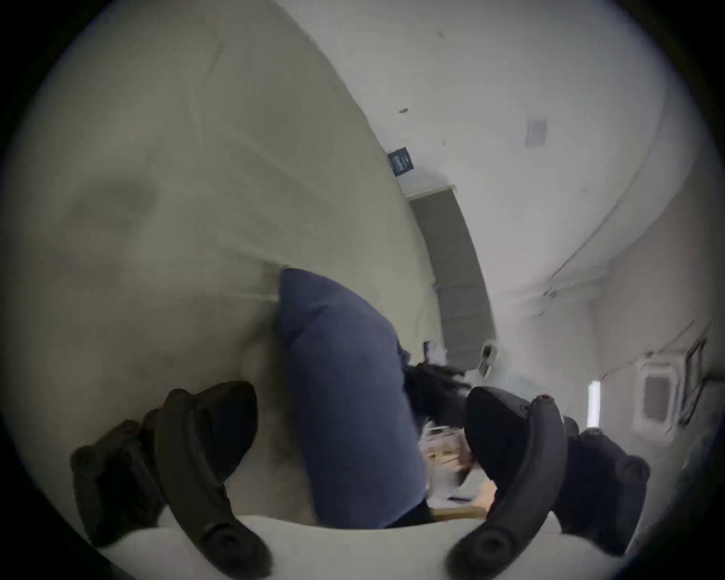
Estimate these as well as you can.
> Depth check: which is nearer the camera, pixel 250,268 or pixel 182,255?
pixel 182,255
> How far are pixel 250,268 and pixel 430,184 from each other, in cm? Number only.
144.2
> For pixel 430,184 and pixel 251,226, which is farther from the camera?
pixel 430,184
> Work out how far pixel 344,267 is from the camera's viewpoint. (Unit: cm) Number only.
21.0
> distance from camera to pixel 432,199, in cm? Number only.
122.9
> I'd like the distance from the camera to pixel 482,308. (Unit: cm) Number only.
95.0
